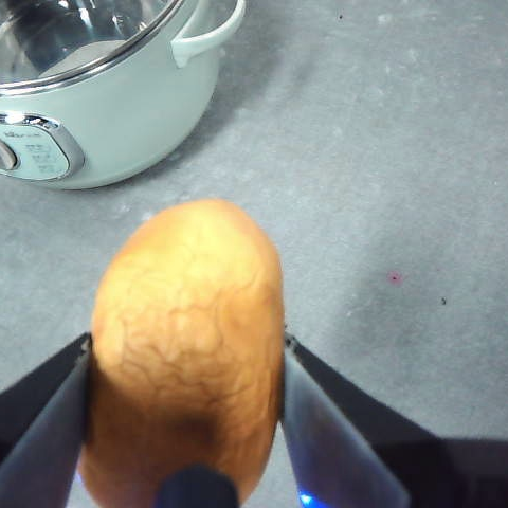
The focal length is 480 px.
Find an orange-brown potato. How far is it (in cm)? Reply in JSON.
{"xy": [188, 322], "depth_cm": 9.9}
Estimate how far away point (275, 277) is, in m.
0.11
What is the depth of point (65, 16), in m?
0.46
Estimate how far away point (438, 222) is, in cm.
37.4
